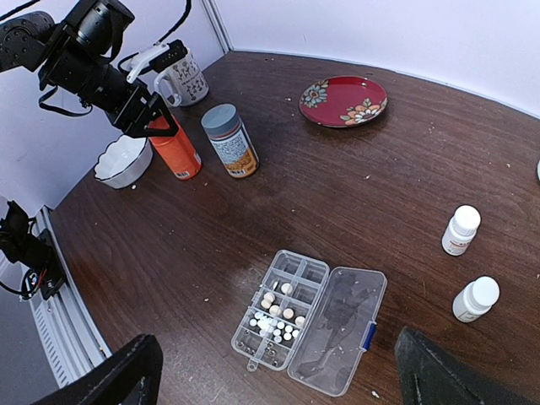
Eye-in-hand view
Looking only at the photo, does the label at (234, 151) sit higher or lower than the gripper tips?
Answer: Higher.
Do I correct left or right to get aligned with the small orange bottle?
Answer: Left.
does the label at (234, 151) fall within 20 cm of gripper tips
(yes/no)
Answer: No.
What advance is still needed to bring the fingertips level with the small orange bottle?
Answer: 36.2 cm.
